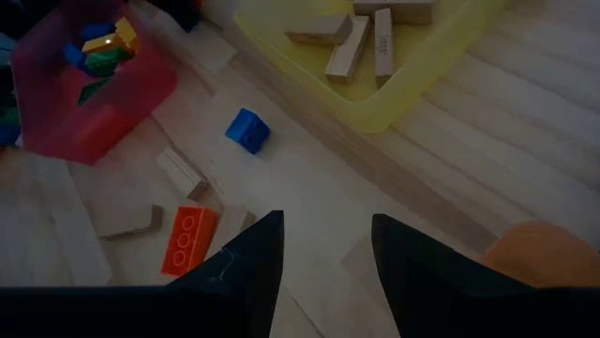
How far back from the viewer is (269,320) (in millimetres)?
86

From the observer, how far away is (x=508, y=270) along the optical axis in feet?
0.517

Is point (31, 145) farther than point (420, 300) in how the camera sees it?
Yes

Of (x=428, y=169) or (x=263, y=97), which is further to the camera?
(x=263, y=97)

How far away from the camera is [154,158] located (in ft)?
1.190

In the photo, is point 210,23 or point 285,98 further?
point 210,23

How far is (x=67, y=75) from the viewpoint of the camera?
497mm

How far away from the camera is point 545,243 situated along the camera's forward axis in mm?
152

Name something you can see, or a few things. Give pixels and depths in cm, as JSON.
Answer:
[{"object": "blue brick", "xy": [246, 129], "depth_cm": 28.6}, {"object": "orange brick", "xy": [187, 241], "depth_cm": 27.5}]

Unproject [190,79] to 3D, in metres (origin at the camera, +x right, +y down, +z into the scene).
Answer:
(-0.144, -0.117, 0.391)

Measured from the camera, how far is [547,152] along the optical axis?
22.0 cm

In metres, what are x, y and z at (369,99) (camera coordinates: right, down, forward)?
(0.047, -0.049, 0.212)

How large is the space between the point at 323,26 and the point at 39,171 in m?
0.449

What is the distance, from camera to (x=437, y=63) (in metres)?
0.251

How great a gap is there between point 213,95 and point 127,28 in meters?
0.189

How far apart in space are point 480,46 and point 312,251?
9.13 inches

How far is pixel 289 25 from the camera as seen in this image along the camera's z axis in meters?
0.342

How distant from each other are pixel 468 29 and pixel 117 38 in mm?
444
